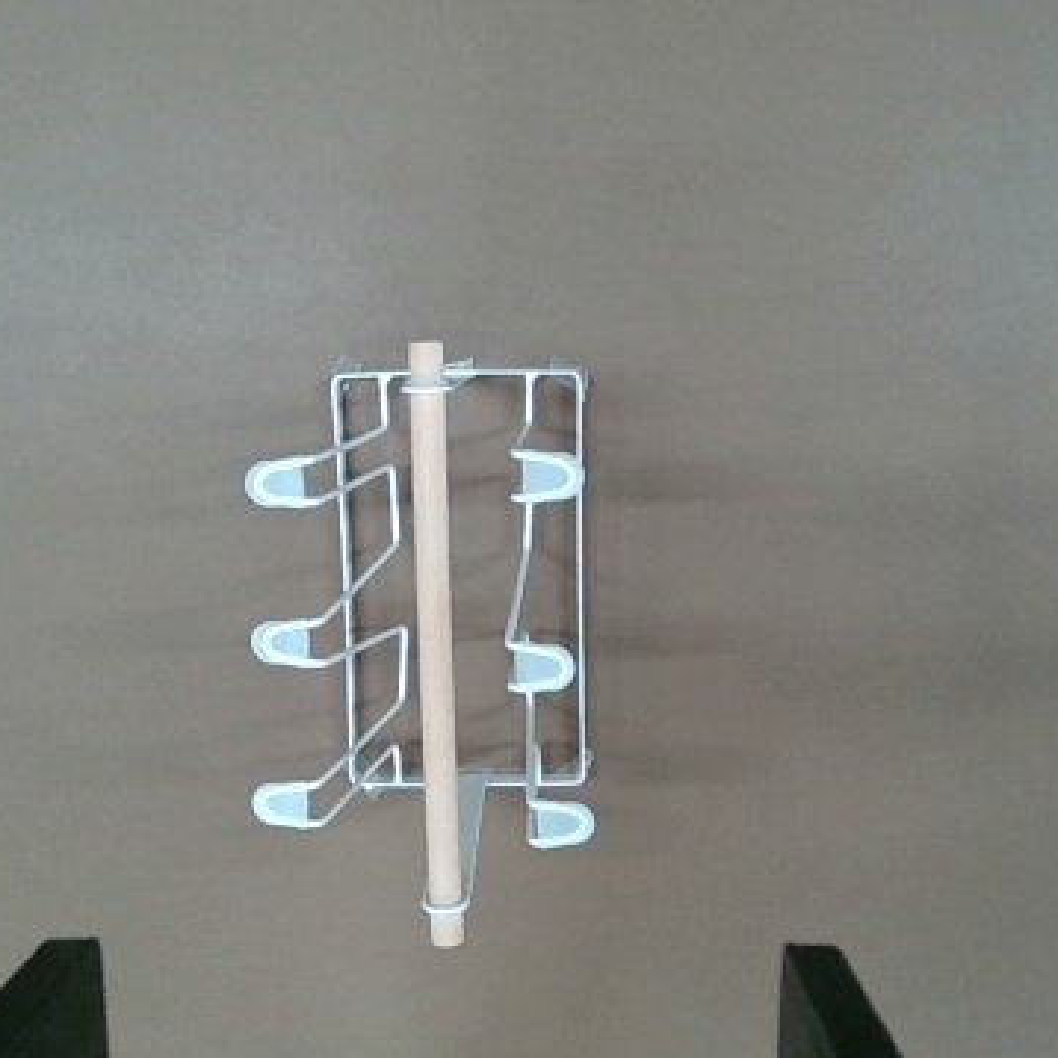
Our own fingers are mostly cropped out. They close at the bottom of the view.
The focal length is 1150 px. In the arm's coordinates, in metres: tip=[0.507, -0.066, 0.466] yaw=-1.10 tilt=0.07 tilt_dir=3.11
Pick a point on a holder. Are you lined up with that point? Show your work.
Holder: at (545, 666)
Going straight down, the gripper lands at: (524, 568)
Error right in the image: about 0.012 m
Error up in the image: about -0.020 m
Image right, in the arm's axes = (cos(yaw), sin(yaw)) = (cos(-1.10), sin(-1.10)) = (0.454, -0.891)
Image up, in the arm's axes = (-sin(yaw), cos(yaw)) = (0.891, 0.454)
Move = error right * image right + error up * image up = 0.012 * (0.454, -0.891) + (-0.020) * (0.891, 0.454) = (-0.012, -0.020) m
Target = tip + move = (0.507, -0.066) + (-0.012, -0.020) = (0.495, -0.086) m
Length of the move = sqrt((-0.012)^2 + (-0.020)^2) = 0.023 m
Lined up (within 0.02 m)? 0.023 >= 0.02, so no
